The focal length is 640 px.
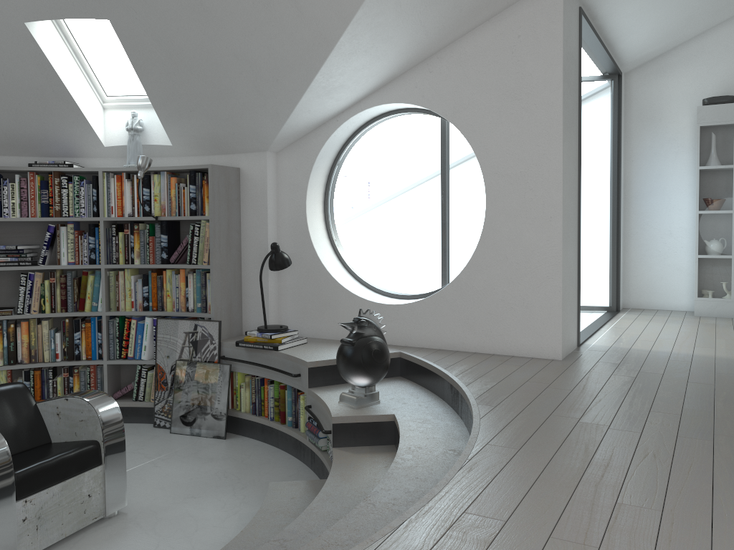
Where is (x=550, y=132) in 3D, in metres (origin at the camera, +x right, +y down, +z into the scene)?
(1.17, -0.79, 4.07)

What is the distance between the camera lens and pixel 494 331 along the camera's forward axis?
14.1 feet

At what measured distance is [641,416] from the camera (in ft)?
9.39

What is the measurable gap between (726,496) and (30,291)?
484 centimetres

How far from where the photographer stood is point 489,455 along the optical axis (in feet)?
7.84

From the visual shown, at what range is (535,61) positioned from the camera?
13.4 feet

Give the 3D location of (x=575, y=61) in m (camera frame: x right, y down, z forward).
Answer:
(1.43, -1.34, 4.35)

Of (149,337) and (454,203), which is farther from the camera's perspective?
(454,203)

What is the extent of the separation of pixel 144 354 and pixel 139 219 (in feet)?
3.56

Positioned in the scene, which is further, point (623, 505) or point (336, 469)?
point (336, 469)

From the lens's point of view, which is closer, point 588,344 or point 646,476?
point 646,476

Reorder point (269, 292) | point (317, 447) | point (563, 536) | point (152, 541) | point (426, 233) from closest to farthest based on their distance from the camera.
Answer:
1. point (563, 536)
2. point (152, 541)
3. point (317, 447)
4. point (269, 292)
5. point (426, 233)

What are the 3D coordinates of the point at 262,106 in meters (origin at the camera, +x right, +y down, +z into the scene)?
(-0.74, -1.06, 4.51)

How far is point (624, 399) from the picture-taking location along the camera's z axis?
3.15 meters

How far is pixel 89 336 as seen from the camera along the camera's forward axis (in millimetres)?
5102

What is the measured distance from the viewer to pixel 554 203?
4079mm

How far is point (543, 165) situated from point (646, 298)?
3252 millimetres

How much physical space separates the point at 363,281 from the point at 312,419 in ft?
4.47

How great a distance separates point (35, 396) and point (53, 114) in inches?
87.5

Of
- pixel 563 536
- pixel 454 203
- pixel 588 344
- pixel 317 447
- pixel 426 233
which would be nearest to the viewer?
pixel 563 536

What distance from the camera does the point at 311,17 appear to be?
12.0ft

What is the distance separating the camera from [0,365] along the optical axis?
4.91 m

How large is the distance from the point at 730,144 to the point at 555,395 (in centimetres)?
2628
